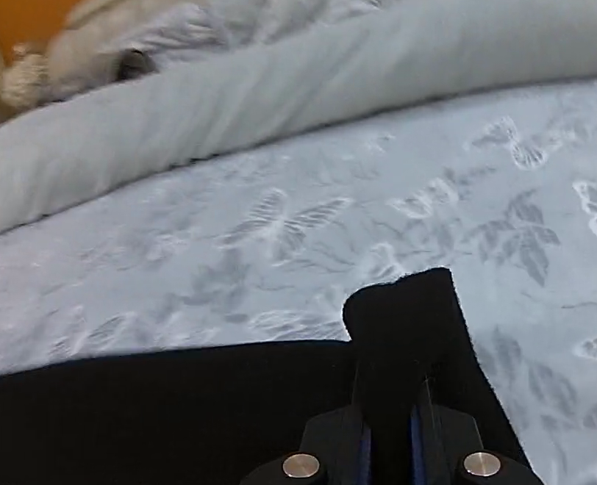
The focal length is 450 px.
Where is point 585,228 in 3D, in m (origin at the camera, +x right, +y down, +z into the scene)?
(0.247, -0.014, 0.342)

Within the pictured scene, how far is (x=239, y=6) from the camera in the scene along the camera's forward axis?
107.3 cm

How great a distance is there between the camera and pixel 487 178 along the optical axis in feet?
1.489

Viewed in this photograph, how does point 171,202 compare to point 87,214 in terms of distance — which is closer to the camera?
point 171,202

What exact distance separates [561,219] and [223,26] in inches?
39.87

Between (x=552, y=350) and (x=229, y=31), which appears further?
(x=229, y=31)

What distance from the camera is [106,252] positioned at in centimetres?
64.2

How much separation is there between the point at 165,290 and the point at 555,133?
0.496 m

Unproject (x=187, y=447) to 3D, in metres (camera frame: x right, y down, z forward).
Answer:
(-0.086, 0.145, 0.303)

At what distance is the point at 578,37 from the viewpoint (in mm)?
528

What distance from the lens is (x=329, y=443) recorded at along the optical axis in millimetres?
90

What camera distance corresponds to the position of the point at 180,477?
28.4cm

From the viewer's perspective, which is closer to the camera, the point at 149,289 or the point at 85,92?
the point at 149,289

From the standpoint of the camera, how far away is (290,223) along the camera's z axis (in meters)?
0.515

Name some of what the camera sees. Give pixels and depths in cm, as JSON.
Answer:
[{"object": "black pants", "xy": [111, 417], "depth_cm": 34.9}, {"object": "rolled grey duvet", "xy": [280, 79], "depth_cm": 70.0}]

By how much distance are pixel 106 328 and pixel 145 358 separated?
4.37 inches

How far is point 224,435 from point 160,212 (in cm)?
44.2

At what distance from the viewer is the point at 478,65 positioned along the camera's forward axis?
23.36 inches
